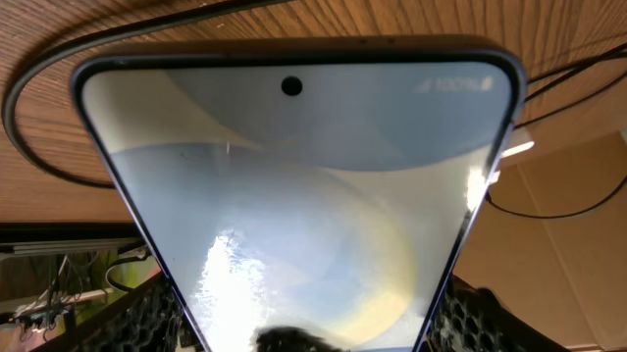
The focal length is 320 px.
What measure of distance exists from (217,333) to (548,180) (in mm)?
915

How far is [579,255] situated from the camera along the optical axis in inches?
28.89

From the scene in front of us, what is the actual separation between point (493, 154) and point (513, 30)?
187 millimetres

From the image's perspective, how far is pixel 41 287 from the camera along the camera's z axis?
1.156 meters

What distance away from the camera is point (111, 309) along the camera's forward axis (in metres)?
0.069

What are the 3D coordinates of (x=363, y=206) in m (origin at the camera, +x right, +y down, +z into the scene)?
(0.012, 0.007, 0.074)

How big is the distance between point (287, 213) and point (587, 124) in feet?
2.221

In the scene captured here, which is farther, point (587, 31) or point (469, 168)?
point (587, 31)

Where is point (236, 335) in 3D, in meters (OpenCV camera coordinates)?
(-0.025, 0.053, 0.104)

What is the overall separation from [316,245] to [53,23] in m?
0.127

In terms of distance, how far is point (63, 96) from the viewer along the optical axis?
6.09 inches

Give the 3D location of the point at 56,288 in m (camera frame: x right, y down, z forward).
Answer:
(-0.983, 0.431, 1.206)

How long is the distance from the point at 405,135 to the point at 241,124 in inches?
1.28

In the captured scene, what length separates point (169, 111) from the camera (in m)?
0.061

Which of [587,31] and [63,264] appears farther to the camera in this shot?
[63,264]

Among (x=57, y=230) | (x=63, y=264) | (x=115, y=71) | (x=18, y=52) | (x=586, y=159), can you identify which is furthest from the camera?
(x=63, y=264)

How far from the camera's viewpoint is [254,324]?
3.95 inches

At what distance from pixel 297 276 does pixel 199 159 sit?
0.042 m

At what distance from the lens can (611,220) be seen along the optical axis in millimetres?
720

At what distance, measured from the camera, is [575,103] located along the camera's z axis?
39.7 cm

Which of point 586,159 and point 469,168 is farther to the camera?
point 586,159

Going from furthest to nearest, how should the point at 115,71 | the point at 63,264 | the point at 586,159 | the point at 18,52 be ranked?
1. the point at 63,264
2. the point at 586,159
3. the point at 18,52
4. the point at 115,71

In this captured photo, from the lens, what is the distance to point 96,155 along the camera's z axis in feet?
0.707
